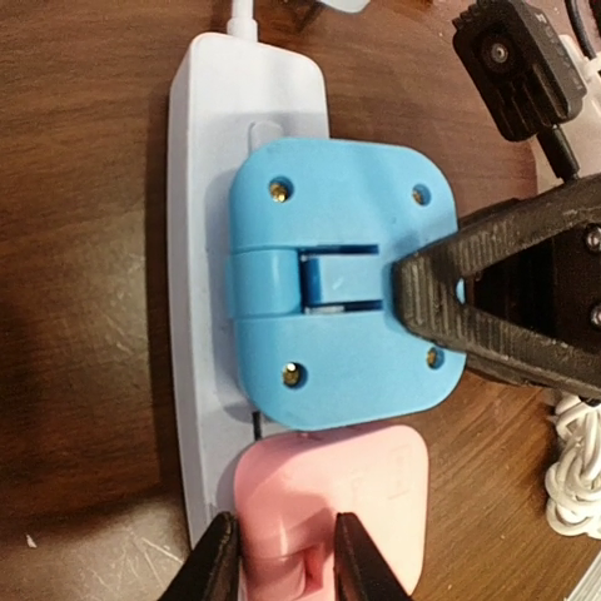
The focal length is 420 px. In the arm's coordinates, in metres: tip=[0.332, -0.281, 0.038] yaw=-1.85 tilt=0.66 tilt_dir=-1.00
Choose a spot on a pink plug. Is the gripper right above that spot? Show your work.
Pink plug: pixel (378, 482)
Going straight down, the gripper lands at: (285, 531)
Gap right in the image ≈ 0.024 m
Gap up in the image ≈ 0.009 m
Image right, in the arm's axes = (cos(yaw), sin(yaw)) = (cos(-1.85), sin(-1.85)) = (-0.276, -0.961)
Image up, in the arm's axes = (-sin(yaw), cos(yaw)) = (0.961, -0.276)
Move = gap right * image right + gap up * image up = 0.024 * (-0.276, -0.961) + 0.009 * (0.961, -0.276) = (0.002, -0.026) m
Target = tip + move = (0.332, -0.281) + (0.002, -0.026) = (0.334, -0.307) m
Distance to move = sqrt(0.002^2 + (-0.026)^2) = 0.026 m
Lined up (within 0.02 m)? 0.026 >= 0.02, so no
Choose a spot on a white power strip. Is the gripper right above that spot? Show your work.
White power strip: pixel (202, 251)
Going straight down, the gripper lands at: (285, 531)
Gap right in the image ≈ -0.017 m
Gap up in the image ≈ 0.068 m
Image right, in the arm's axes = (cos(yaw), sin(yaw)) = (cos(-1.85), sin(-1.85)) = (-0.276, -0.961)
Image up, in the arm's axes = (-sin(yaw), cos(yaw)) = (0.961, -0.276)
Move = gap right * image right + gap up * image up = -0.017 * (-0.276, -0.961) + 0.068 * (0.961, -0.276) = (0.070, -0.002) m
Target = tip + move = (0.332, -0.281) + (0.070, -0.002) = (0.402, -0.283) m
Distance to move = sqrt(0.070^2 + (-0.002)^2) = 0.070 m
Lined up (within 0.02 m)? 0.070 >= 0.02, so no
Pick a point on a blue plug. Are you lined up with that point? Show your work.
Blue plug: pixel (346, 200)
Going straight down, the gripper lands at: (285, 531)
Gap right in the image ≈ 0.011 m
Gap up in the image ≈ 0.078 m
Image right, in the arm's axes = (cos(yaw), sin(yaw)) = (cos(-1.85), sin(-1.85)) = (-0.276, -0.961)
Image up, in the arm's axes = (-sin(yaw), cos(yaw)) = (0.961, -0.276)
Move = gap right * image right + gap up * image up = 0.011 * (-0.276, -0.961) + 0.078 * (0.961, -0.276) = (0.072, -0.032) m
Target = tip + move = (0.332, -0.281) + (0.072, -0.032) = (0.404, -0.313) m
Distance to move = sqrt(0.072^2 + (-0.032)^2) = 0.079 m
Lined up (within 0.02 m)? 0.079 >= 0.02, so no
